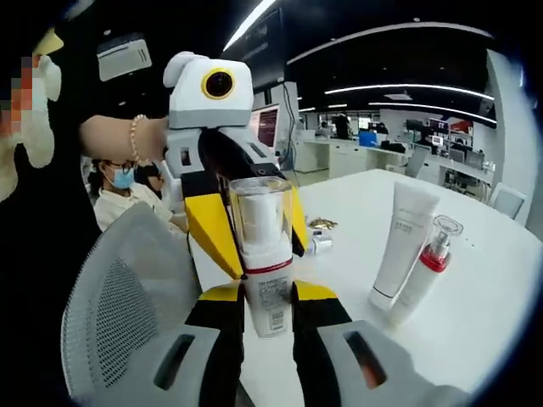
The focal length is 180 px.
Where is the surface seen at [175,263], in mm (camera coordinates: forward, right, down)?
(325, -197, 124)

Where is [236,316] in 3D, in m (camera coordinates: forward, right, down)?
(0.071, -0.015, 0.053)

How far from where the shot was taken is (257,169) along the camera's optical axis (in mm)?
128

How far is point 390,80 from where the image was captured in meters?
2.998

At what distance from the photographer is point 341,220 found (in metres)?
0.480

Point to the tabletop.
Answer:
(475, 288)

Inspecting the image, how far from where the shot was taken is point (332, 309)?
69 mm

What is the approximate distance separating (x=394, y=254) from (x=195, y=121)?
26.4 centimetres

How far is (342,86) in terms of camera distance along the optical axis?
4.072 m

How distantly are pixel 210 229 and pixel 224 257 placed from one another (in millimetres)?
17

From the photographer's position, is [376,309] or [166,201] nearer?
[376,309]

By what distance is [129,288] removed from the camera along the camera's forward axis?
0.175m

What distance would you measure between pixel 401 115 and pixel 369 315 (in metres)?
6.203

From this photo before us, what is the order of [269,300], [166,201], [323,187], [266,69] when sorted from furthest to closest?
[166,201] > [323,187] > [266,69] > [269,300]

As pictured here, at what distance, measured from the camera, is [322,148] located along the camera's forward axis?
146.30 inches

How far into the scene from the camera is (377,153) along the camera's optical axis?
237.1cm

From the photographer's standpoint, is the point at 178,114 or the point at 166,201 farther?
the point at 166,201

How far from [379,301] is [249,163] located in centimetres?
26.3
